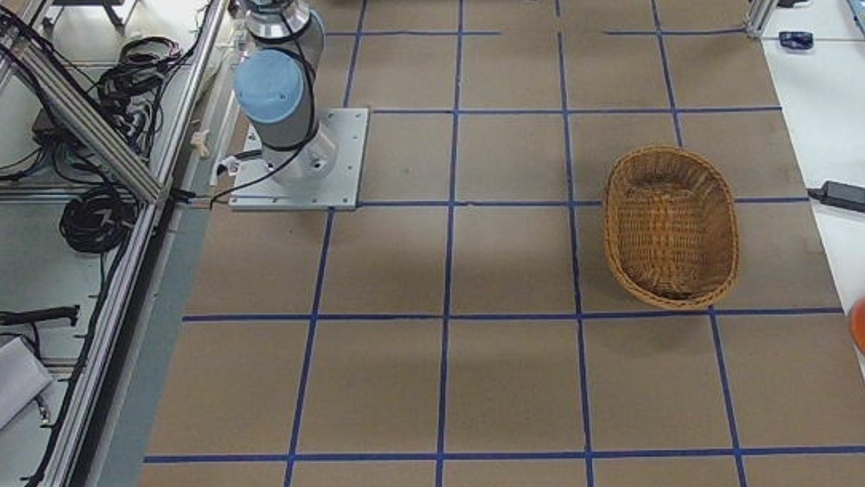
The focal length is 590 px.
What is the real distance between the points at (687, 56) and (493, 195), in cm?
59.4
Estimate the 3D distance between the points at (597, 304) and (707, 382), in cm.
22.7
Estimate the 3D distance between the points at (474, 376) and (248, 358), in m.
0.40
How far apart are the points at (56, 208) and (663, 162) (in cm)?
195.2
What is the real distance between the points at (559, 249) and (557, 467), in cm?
39.0
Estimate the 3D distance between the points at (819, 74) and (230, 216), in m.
1.40
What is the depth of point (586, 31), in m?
1.42
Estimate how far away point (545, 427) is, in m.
0.97
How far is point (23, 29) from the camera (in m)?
1.43
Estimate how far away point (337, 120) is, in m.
1.28
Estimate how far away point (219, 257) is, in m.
1.12
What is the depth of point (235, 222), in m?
1.16
